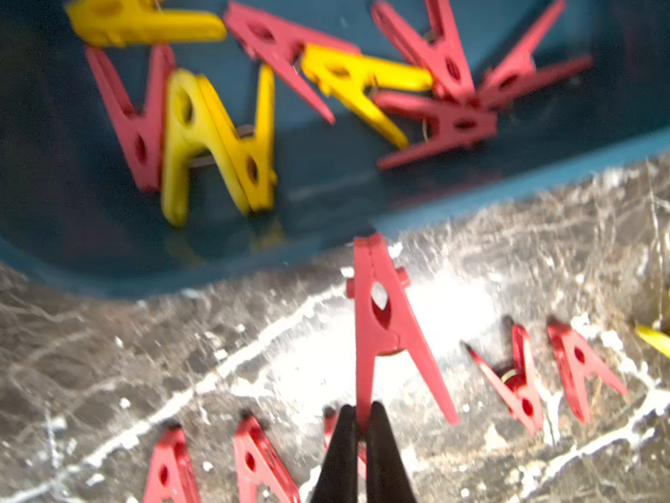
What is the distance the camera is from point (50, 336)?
15.9 cm

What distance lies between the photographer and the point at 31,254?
86 mm

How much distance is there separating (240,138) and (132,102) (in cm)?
4.7

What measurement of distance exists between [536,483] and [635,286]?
12.6cm

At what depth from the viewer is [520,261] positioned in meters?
0.157

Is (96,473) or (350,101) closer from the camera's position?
(350,101)

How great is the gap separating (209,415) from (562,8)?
250 millimetres

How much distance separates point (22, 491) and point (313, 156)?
223mm

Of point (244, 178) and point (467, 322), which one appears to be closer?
point (244, 178)

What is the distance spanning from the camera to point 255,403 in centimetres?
16.7

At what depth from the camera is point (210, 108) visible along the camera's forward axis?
12.7 cm

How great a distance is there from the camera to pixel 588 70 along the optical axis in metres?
0.130

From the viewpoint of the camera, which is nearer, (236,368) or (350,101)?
(350,101)

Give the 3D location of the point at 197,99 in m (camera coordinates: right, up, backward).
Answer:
(-0.055, 0.057, -0.125)

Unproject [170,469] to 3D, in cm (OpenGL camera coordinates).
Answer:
(-8.1, -10.2, -15.9)

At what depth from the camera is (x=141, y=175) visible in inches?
5.15

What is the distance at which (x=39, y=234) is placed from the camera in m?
0.094

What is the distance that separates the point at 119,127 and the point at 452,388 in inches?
7.83

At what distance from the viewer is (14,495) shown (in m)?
0.173

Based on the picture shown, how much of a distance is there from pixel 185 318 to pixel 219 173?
7.1 centimetres

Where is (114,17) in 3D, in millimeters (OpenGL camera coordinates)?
(-85, 86, -122)
